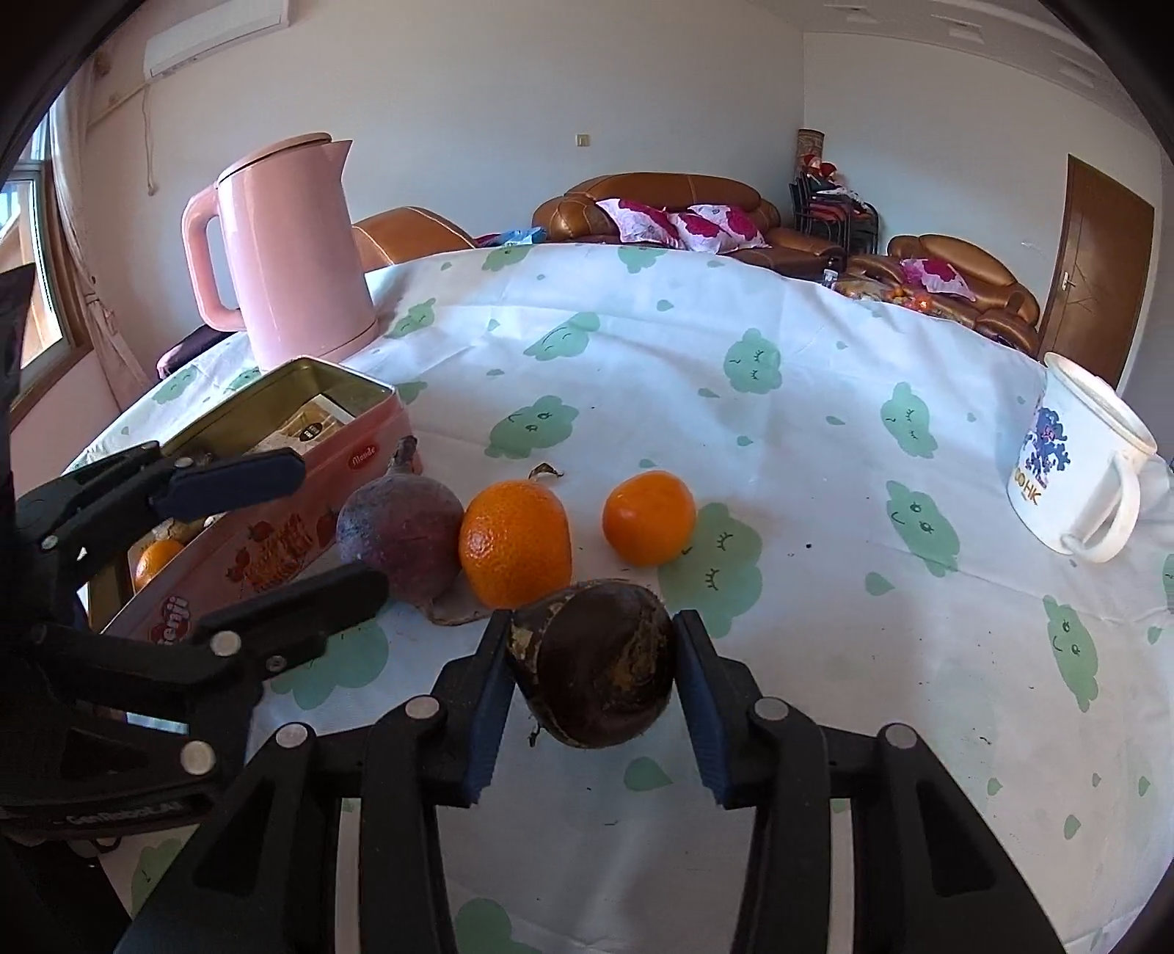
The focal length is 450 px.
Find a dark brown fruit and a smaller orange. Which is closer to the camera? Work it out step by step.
Dark brown fruit: at (596, 665), depth ~ 9.4 cm
Smaller orange: at (648, 518), depth ~ 16.1 cm
Comparison: 9.4 < 16.1
Answer: dark brown fruit
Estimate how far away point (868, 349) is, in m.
0.268
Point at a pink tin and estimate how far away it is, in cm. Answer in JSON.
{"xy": [279, 536], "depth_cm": 16.3}
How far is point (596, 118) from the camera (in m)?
2.063
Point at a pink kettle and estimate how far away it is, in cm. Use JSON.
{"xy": [290, 250], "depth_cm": 27.8}
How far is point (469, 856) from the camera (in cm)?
9.7
